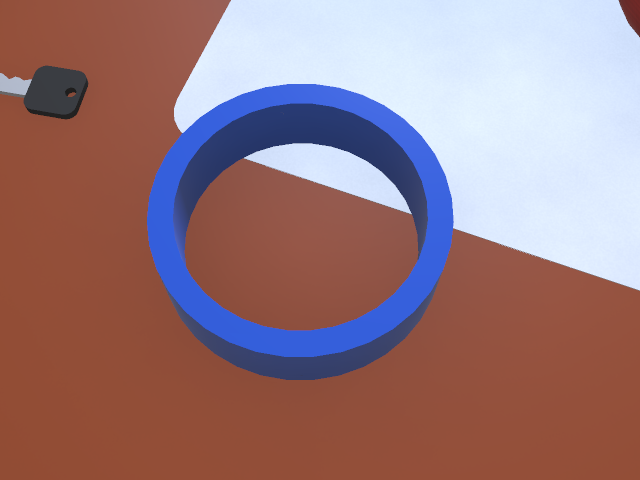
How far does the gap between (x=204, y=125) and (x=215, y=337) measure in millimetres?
69

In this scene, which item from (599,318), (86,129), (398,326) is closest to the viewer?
(398,326)

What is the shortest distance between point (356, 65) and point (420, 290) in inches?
3.98

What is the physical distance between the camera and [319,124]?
0.27 meters

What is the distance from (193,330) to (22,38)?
5.37 inches

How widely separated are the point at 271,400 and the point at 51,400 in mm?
66

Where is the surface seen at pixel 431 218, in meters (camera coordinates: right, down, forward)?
(0.033, -0.006, 0.239)

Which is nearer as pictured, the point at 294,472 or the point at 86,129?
the point at 294,472

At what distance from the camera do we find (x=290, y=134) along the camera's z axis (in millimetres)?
272

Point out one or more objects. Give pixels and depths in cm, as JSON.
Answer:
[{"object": "key", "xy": [49, 91], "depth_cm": 28.3}]

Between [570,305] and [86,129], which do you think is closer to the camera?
[570,305]

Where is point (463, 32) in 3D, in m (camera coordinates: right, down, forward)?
(0.053, -0.077, 0.298)

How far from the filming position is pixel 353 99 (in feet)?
0.84

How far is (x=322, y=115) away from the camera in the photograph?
26.1 cm

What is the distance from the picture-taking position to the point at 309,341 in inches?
8.75

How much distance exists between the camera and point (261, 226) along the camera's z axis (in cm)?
26.4

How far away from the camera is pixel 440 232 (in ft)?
0.78

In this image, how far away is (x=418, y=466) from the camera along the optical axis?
232mm
